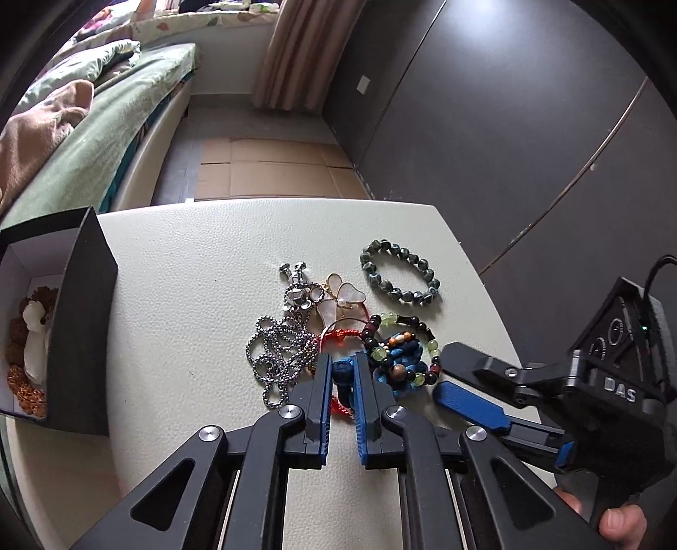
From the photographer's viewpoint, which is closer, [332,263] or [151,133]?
[332,263]

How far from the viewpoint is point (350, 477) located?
0.122 m

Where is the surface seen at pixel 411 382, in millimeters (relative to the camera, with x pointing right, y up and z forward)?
(40, -50, 139)

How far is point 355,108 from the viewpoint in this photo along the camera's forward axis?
3.417 ft

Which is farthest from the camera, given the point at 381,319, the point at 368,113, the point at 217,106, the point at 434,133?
the point at 217,106

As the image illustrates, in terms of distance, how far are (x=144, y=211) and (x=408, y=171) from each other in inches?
32.98

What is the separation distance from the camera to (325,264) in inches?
7.65

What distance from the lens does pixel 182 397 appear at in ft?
0.381

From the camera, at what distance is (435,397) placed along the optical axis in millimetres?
159

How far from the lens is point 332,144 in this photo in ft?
3.972

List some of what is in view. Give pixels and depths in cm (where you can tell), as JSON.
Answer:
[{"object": "black box", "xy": [81, 322]}, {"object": "white table", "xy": [191, 262], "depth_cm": 15.9}, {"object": "butterfly pendant", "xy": [343, 301], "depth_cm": 17.6}, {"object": "bed", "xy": [97, 131]}, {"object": "mixed bead bracelet", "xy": [402, 339]}, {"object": "dark green bead bracelet", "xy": [398, 273]}]

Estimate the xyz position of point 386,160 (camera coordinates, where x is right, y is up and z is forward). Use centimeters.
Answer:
(18.1, 52.0, 90.6)

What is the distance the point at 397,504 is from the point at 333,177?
1110mm

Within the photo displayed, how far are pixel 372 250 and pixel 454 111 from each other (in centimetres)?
69.3

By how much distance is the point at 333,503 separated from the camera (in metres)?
0.110

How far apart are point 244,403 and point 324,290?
0.087 m

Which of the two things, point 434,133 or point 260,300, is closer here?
point 260,300

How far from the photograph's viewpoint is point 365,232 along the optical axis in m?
0.227
